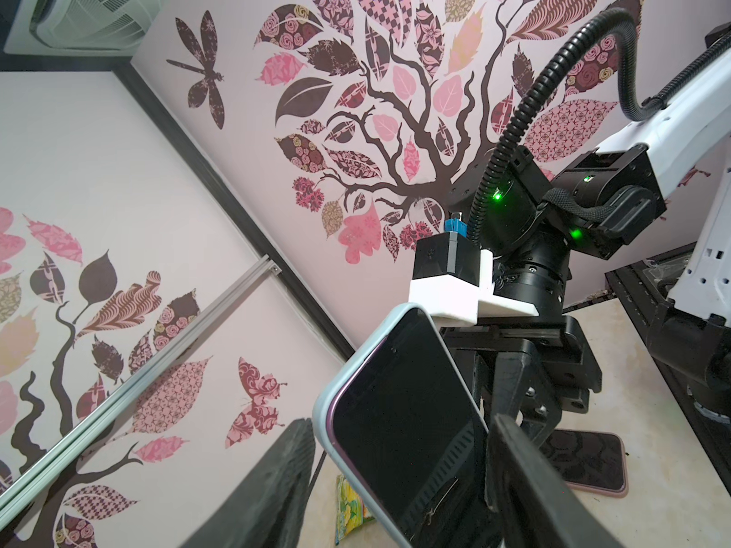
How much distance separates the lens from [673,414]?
0.38 m

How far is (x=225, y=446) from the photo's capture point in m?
0.68

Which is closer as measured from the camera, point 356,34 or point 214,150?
point 356,34

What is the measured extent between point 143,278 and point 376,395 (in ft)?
2.27

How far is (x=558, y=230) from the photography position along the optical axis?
243mm

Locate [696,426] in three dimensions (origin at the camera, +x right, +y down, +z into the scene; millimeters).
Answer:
(424, 183, 354)

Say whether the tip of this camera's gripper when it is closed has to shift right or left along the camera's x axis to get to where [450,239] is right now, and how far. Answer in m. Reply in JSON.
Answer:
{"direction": "right", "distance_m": 0.038}

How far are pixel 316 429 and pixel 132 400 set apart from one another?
59.2cm

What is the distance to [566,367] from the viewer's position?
0.603 feet

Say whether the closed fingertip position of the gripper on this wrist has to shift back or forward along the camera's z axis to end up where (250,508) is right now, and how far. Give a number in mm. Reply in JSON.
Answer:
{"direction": "back", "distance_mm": 31}

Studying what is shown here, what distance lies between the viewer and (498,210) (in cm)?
21.9

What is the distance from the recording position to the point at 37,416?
1.661 ft

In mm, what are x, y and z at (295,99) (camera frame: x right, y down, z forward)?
(-147, -353, 668)

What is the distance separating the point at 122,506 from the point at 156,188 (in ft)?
1.85

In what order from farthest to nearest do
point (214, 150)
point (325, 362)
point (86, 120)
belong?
point (325, 362) → point (214, 150) → point (86, 120)

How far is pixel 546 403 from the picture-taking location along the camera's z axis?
191 millimetres

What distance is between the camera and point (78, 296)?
0.58 m

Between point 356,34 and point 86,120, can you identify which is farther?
point 86,120

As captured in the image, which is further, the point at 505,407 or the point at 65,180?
the point at 65,180

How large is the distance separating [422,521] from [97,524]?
614mm

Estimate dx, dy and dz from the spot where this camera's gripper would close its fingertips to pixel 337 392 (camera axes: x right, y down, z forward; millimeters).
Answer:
(-20, -4, 28)

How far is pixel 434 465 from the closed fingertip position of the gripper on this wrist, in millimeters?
72

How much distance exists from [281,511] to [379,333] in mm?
74

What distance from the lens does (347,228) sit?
2.578 feet

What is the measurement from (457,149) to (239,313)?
2.061 ft

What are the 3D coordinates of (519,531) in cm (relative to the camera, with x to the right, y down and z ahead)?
(3.9, 6.0, 7.5)

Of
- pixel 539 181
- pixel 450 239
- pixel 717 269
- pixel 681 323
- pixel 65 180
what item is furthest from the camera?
pixel 65 180
